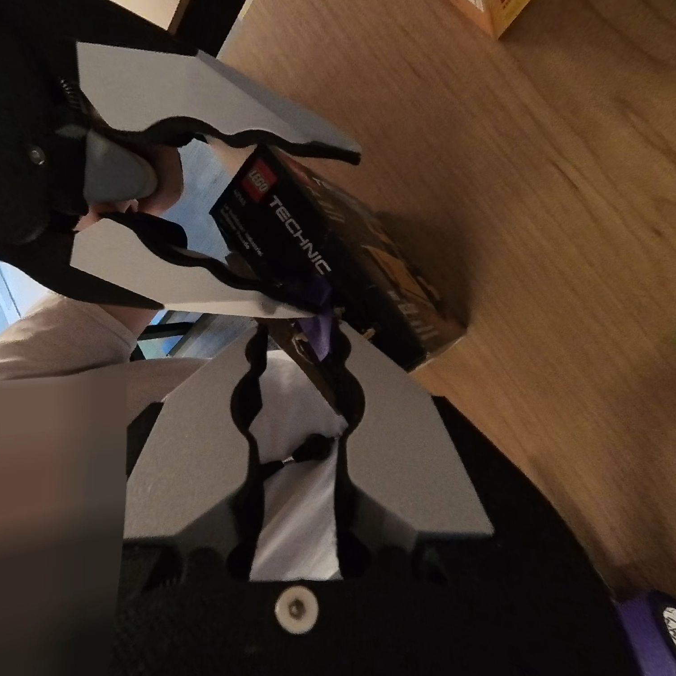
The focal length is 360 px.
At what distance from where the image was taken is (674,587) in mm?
232

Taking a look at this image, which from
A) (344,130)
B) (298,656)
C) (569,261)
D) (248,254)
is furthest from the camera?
(344,130)

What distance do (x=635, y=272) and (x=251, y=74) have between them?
33.4 cm

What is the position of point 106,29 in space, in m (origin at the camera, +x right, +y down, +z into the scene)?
(-0.077, -0.101, 0.118)

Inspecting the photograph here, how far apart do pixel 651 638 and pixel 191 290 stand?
280mm

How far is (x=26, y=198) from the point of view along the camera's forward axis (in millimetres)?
128

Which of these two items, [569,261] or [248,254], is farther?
[569,261]

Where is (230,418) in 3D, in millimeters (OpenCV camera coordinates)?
(-27, 20, 86)

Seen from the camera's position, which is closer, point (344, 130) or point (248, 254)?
point (248, 254)

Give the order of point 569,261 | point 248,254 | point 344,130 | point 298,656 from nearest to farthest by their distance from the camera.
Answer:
point 298,656
point 248,254
point 569,261
point 344,130

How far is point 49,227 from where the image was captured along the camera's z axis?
13.7 cm

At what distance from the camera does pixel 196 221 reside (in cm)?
201.7

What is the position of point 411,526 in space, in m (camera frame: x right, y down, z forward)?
(0.013, 0.034, 0.064)

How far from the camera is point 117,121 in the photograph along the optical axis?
126mm

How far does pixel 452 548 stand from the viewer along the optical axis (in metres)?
0.062

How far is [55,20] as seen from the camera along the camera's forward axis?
0.381 feet

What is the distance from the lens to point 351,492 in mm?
70

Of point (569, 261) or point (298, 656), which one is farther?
point (569, 261)

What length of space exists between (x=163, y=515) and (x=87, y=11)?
0.516ft

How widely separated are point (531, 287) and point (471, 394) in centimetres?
8.3

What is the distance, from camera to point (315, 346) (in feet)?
0.526

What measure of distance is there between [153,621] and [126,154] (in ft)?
0.577

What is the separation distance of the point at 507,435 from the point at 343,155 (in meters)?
0.221
